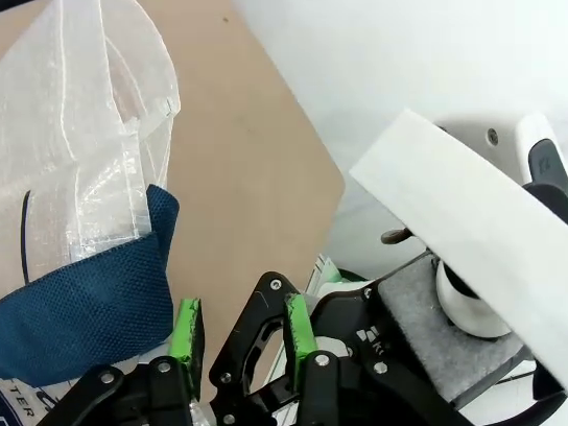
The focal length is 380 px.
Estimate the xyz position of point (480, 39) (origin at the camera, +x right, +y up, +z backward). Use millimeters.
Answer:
(538, 479, -863)

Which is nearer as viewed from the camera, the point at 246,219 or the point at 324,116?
the point at 246,219

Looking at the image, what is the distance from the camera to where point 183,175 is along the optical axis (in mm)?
483

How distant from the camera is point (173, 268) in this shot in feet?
1.410

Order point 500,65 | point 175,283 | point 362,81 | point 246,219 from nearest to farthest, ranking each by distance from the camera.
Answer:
point 175,283
point 246,219
point 500,65
point 362,81

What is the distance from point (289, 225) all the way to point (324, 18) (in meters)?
0.729

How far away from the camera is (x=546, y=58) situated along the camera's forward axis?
2.600ft

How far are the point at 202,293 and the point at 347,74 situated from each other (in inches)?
35.67

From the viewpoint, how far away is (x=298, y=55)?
1.143 m

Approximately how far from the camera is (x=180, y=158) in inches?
19.13

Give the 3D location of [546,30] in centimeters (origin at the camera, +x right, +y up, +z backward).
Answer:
(69.7, 49.0, -74.7)

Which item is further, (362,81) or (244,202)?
(362,81)

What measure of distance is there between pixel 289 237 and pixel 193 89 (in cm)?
29.1

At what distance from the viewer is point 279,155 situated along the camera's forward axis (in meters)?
0.687

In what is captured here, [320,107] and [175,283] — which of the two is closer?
[175,283]

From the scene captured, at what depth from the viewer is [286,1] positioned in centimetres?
104.5

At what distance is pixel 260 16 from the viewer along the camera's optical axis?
110.1 centimetres

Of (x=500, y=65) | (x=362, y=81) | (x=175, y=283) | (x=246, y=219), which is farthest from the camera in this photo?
(x=362, y=81)

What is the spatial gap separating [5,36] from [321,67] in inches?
38.06

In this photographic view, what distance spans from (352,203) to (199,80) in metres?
0.956

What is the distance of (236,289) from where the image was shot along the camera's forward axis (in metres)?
0.502

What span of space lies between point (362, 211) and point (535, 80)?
0.794 meters

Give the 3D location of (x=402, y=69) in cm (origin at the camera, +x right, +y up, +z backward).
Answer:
(35.3, 42.9, -103.4)
